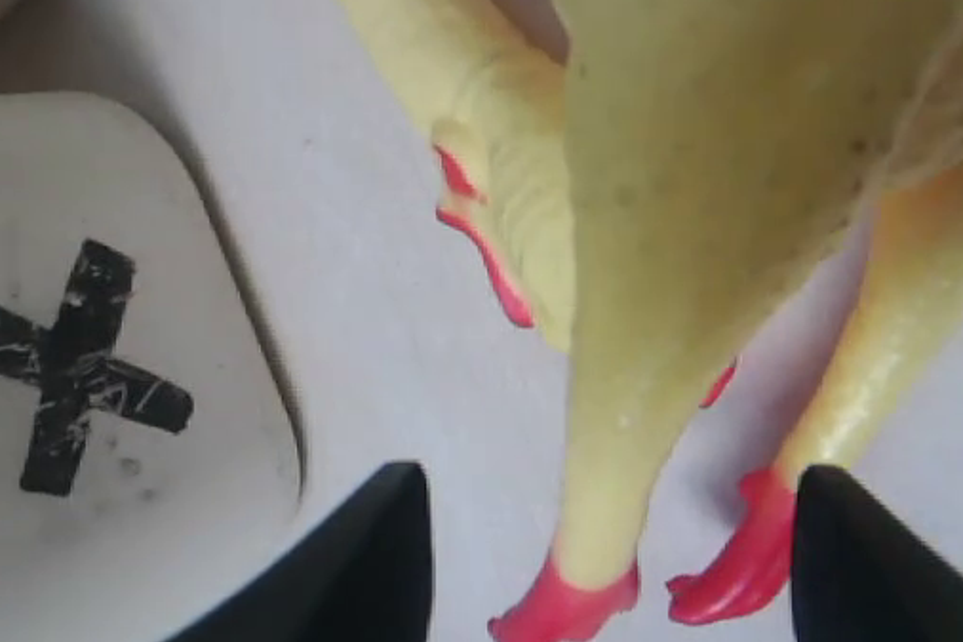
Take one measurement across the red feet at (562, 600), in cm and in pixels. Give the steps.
Actual size ≈ 1.5 cm
Opposite edges: (540, 570), (591, 637)
Size in pixels = √((591 - 540)² + (637 - 570)²) = 84 px
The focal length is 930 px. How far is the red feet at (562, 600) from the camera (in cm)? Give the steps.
Distance from the camera = focal length · actual size / size in pixels = 930 · 1.5 / 84 = 16.6 cm
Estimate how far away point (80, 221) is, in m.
0.24
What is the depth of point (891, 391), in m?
0.16
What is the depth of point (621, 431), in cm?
12.6
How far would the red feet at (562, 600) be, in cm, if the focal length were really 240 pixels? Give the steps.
Distance from the camera = focal length · actual size / size in pixels = 240 · 1.5 / 84 = 4.3 cm
